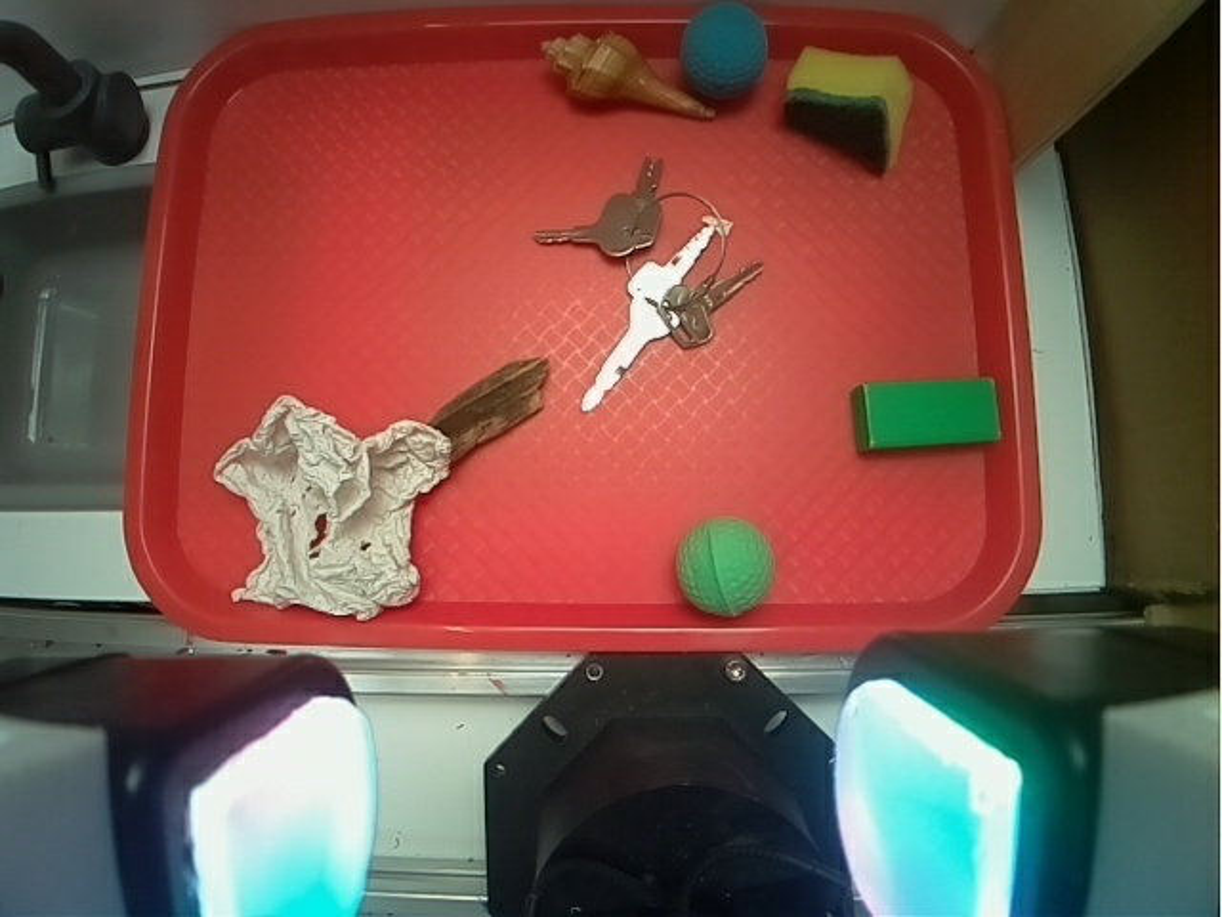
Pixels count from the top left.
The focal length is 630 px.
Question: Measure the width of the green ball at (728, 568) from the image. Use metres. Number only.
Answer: 0.040

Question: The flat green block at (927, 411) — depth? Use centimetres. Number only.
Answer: 27.5

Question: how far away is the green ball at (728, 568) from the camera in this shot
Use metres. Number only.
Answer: 0.257

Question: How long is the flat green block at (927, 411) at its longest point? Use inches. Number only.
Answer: 2.6

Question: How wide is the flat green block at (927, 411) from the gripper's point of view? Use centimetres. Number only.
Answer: 3.0

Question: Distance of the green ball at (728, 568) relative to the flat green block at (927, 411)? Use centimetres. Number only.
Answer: 11.6

